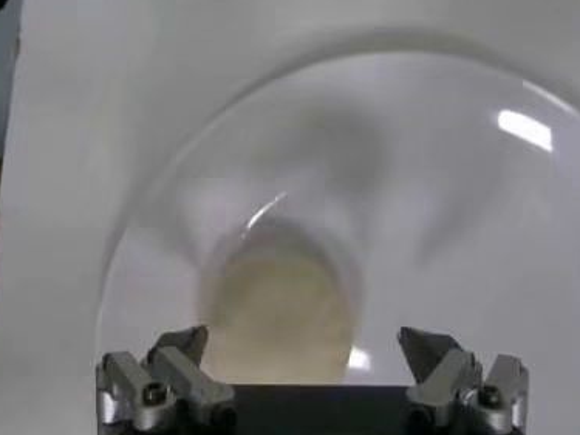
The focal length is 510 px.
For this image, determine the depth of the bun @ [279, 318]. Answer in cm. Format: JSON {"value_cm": 23.3}
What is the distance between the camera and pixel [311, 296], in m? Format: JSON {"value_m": 0.242}
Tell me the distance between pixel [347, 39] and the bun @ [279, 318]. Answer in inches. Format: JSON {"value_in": 6.3}
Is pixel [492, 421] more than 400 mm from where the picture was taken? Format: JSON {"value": false}
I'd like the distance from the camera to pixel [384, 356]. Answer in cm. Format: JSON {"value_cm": 28.4}
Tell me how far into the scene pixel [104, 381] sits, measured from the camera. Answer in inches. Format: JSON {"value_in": 6.7}
